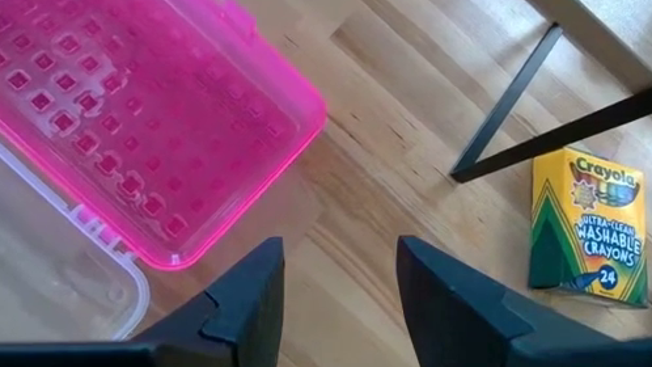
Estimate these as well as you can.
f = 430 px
Measured from the camera, the pink lid at (104, 88) is 243 millimeters away.
The crayon box at (588, 227) sits 294 millimeters from the camera.
As for the spot at (564, 63) and the spot at (236, 84), the farther away is the spot at (564, 63).
